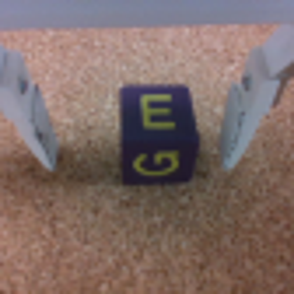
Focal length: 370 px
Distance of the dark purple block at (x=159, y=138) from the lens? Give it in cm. 15.4cm
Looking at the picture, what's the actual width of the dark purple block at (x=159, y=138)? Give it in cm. 3.0cm
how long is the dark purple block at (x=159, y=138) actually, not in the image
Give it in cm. 4.4cm
